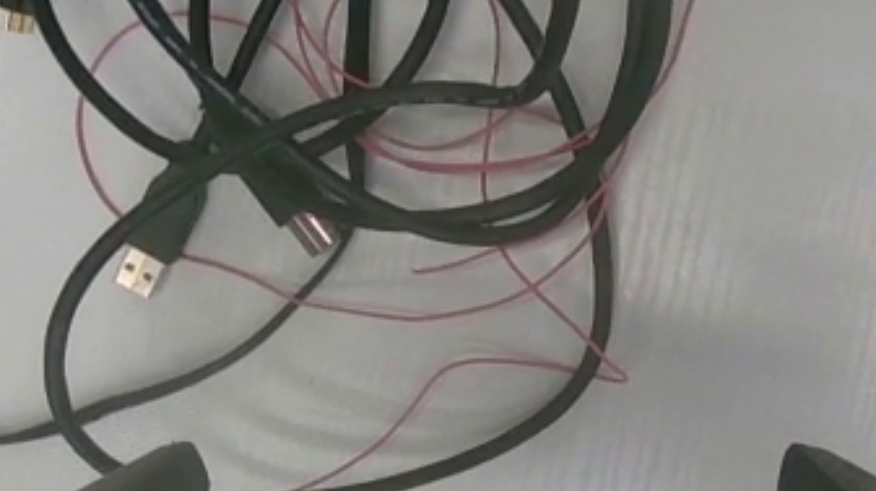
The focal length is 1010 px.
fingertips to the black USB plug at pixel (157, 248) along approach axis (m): 0.134
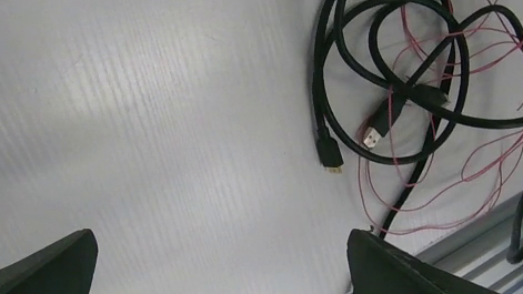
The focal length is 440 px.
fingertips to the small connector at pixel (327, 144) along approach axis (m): 0.126
